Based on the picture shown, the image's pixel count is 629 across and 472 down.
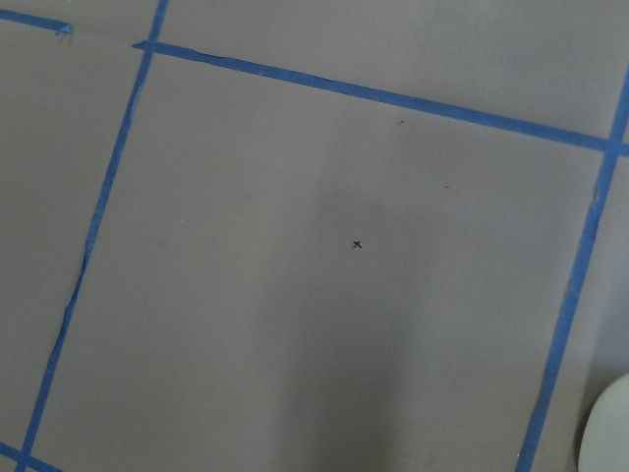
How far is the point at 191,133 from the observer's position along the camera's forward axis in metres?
0.410

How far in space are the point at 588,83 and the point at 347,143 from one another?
192 mm

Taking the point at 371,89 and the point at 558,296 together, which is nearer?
the point at 558,296

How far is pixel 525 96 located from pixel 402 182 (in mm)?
117

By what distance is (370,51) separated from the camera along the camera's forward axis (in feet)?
1.265

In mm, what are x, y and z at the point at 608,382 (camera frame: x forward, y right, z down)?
(335, 217, 109)

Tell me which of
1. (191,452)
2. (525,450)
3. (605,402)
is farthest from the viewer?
(191,452)

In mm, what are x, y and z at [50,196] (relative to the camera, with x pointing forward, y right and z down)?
(431, -252, -36)

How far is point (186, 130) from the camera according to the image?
1.347 feet

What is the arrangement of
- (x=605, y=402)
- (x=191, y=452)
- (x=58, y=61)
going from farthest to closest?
(x=58, y=61) > (x=191, y=452) > (x=605, y=402)

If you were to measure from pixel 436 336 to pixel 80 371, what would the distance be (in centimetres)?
31.7

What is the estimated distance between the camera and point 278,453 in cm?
37.5

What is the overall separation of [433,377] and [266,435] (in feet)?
0.478

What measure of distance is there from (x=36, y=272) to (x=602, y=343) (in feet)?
1.599

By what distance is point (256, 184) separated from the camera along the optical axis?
395 mm

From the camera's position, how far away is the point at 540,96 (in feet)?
1.176

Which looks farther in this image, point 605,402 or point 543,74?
point 543,74

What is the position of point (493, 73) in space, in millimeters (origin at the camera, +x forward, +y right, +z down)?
(366, 143, -130)

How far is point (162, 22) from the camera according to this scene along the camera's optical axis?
423 mm

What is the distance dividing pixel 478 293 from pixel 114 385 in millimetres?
323

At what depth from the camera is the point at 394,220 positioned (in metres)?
0.372

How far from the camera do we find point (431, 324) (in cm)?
36.1
